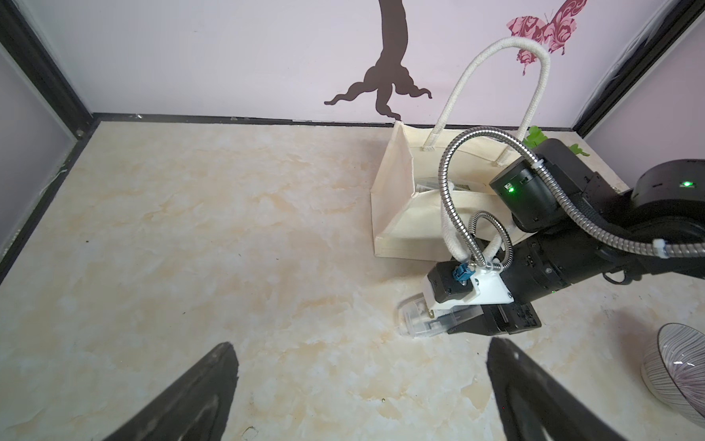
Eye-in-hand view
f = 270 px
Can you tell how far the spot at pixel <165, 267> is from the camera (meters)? approx. 0.359m
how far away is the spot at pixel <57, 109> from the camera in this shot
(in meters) approx. 0.459m
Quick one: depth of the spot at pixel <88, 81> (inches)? approx. 18.3in
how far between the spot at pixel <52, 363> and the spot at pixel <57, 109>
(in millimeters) approx. 406mm
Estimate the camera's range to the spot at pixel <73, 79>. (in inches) approx. 18.1in
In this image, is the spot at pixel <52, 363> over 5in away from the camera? yes
